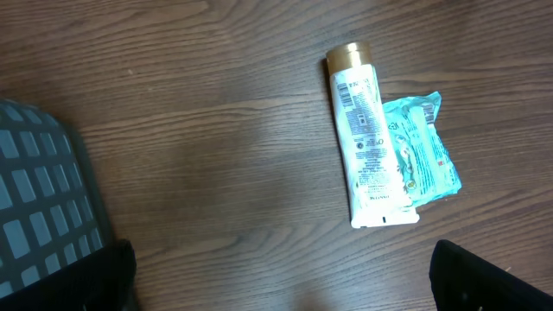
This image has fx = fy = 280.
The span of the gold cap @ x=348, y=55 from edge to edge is 0.024 m.
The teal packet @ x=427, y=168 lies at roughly 0.318 m from the camera.
